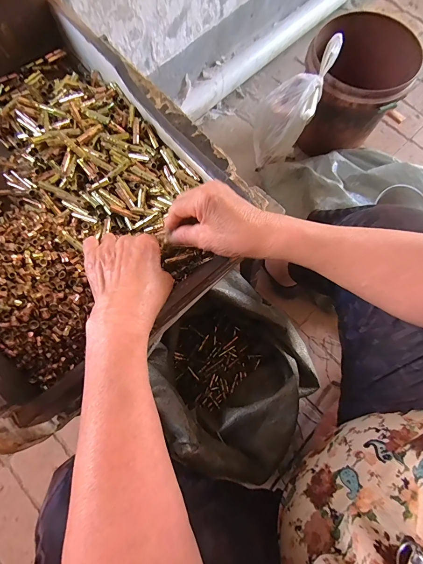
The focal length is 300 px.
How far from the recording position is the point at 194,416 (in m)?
0.534

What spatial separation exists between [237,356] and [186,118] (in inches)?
17.75

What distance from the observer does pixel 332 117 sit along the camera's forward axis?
752 mm

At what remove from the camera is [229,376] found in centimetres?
61.5

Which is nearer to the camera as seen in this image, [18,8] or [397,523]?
[397,523]

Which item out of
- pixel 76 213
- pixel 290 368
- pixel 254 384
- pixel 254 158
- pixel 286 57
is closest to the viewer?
pixel 76 213

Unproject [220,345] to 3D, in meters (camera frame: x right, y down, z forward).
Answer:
(0.018, 0.134, 0.643)

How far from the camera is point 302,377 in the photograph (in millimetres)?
540

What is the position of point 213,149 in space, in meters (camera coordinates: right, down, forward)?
(0.003, -0.203, 0.464)

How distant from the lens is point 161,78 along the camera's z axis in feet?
2.612

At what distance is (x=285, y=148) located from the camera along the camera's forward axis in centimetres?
81.7

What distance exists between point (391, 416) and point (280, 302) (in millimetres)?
466

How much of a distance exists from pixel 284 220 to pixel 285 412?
31.9 centimetres

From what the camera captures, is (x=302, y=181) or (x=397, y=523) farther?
(x=302, y=181)

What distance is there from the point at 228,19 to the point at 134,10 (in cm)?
31.0

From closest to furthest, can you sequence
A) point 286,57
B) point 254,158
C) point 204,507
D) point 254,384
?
point 204,507, point 254,384, point 254,158, point 286,57

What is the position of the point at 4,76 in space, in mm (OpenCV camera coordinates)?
(-319, -318, 469)

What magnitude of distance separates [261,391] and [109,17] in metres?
0.790

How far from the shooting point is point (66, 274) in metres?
0.361

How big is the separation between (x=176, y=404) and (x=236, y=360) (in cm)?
18.8

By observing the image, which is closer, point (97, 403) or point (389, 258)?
point (97, 403)

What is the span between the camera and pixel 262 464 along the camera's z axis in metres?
0.495

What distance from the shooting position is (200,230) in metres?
0.327
